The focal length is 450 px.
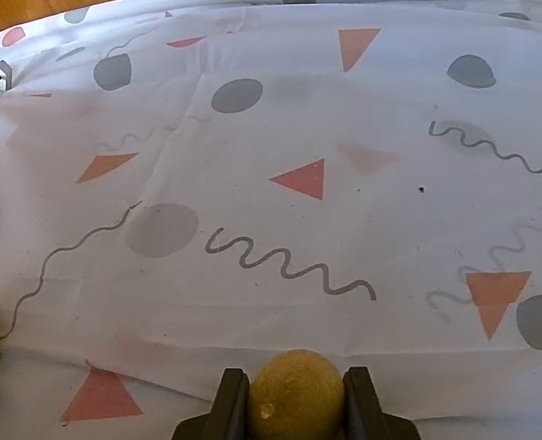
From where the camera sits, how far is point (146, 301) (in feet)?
0.496

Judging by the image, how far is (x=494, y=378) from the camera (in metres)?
0.112

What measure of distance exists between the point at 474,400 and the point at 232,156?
150 millimetres

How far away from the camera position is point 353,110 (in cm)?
22.7

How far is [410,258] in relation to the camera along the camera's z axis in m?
0.151

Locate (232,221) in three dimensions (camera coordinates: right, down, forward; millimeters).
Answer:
(-15, 1, 178)

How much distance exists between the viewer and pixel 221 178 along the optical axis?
20.0 centimetres

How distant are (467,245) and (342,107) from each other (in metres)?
0.109

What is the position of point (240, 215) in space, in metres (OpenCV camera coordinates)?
(-0.012, -0.002, 0.180)

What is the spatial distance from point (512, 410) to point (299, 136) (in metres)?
0.156

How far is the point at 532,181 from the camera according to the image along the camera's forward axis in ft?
0.571

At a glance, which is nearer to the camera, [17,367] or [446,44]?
[17,367]

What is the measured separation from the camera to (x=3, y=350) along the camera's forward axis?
0.456 feet

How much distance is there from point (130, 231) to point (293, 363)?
0.101 meters

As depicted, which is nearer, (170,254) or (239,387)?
(239,387)

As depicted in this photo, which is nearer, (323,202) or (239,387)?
(239,387)

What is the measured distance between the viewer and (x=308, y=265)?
0.510 feet
